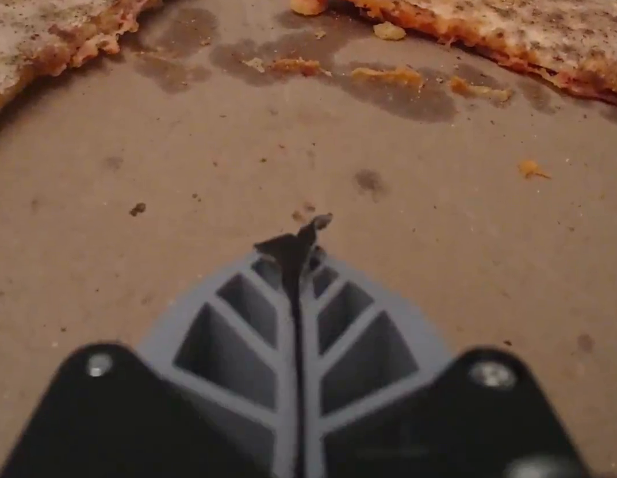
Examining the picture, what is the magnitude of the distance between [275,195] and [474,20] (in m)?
0.145

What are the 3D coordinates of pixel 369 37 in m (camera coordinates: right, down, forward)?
(0.027, -0.086, 0.235)

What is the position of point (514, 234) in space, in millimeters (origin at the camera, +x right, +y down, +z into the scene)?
(61, 0, 169)

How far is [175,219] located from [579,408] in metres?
0.108

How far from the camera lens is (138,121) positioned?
0.169 metres

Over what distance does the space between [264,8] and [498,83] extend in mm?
107

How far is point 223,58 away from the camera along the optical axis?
7.90 inches

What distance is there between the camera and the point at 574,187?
19.0 centimetres

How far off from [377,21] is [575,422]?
7.15 inches

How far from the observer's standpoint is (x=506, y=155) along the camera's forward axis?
19.5 cm

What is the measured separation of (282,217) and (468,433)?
9.2cm

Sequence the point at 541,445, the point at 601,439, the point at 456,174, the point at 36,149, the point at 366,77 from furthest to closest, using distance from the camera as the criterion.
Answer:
1. the point at 366,77
2. the point at 456,174
3. the point at 36,149
4. the point at 601,439
5. the point at 541,445

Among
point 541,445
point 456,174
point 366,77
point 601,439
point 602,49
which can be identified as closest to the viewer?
point 541,445

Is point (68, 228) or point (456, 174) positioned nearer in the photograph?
point (68, 228)

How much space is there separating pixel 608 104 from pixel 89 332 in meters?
0.226

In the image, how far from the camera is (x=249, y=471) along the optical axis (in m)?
0.067

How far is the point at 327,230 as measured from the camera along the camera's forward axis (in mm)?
155

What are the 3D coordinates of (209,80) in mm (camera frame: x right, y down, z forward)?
(-35, -54, 190)

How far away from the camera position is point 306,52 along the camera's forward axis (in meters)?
0.216

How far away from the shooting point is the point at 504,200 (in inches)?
7.03

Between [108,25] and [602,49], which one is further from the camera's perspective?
[602,49]

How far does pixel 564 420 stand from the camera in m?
0.131
